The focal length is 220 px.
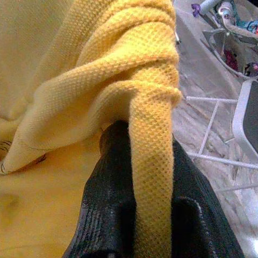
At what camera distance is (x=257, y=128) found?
89.3cm

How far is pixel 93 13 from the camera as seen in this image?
6.5cm

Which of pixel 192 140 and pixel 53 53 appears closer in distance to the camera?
pixel 53 53

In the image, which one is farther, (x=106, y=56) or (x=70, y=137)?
(x=70, y=137)

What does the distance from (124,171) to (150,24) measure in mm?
42

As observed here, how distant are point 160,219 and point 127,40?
0.163 ft

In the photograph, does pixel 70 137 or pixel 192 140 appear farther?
pixel 192 140

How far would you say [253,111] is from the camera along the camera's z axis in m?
0.902

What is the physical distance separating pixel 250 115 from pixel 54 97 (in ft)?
3.148

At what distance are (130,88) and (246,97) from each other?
0.986 metres

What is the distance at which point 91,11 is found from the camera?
65 mm

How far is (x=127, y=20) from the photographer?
61 millimetres

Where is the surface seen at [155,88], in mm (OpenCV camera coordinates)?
(7, -11, 59)

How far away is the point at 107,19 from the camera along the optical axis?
0.063 meters

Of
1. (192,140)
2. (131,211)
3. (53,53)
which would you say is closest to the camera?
(131,211)

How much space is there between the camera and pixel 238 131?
0.835 meters

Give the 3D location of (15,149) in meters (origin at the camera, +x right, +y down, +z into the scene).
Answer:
(-0.057, 0.010, 0.108)

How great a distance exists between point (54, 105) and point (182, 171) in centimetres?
4.6

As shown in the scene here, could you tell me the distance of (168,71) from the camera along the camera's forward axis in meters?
0.063

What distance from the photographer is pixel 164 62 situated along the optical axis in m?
0.063

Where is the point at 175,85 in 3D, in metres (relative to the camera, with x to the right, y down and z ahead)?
(0.013, -0.013, 0.063)

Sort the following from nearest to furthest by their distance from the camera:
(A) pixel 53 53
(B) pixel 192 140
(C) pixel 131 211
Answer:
(C) pixel 131 211, (A) pixel 53 53, (B) pixel 192 140
